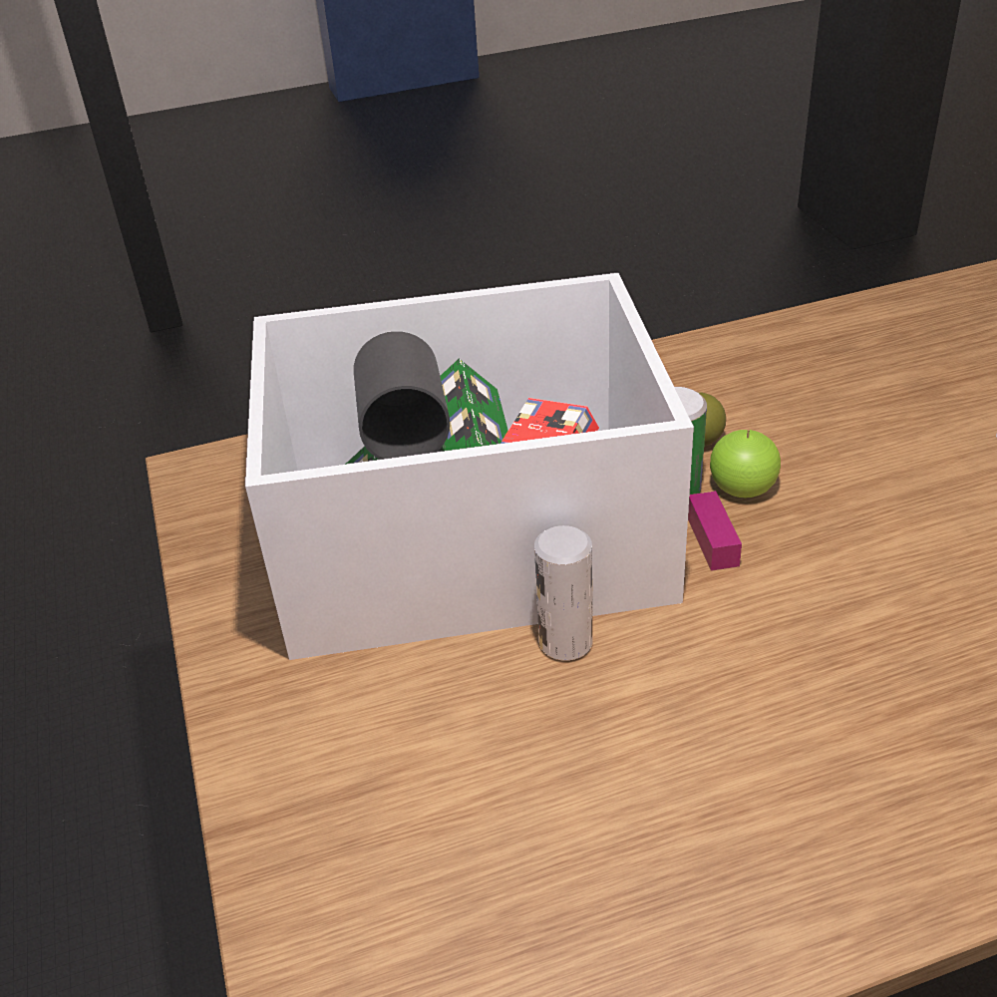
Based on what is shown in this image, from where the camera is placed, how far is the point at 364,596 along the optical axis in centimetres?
108.2

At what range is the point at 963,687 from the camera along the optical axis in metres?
1.04

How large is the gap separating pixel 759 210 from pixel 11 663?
230.5 centimetres

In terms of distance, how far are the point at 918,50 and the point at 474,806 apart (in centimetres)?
242.2

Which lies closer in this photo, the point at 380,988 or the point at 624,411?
the point at 380,988

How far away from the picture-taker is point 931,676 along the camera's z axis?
3.465 feet

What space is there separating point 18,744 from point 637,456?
1.31m

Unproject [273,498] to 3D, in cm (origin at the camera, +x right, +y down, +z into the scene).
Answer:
(-19.8, 0.0, 99.5)

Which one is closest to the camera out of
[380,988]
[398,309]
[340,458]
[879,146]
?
[380,988]

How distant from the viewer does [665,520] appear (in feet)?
3.54

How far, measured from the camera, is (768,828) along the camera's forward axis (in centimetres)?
94.0

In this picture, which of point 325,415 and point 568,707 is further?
point 325,415

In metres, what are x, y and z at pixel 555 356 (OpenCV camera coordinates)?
(0.065, -0.162, 1.285)

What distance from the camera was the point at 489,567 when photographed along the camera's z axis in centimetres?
108.2

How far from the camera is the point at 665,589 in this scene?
3.724ft

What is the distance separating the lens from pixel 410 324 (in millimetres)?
1233

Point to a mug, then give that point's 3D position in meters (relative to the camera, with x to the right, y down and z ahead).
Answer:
(401, 409), at (-0.099, -0.091, 1.153)

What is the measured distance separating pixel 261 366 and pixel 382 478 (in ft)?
0.74
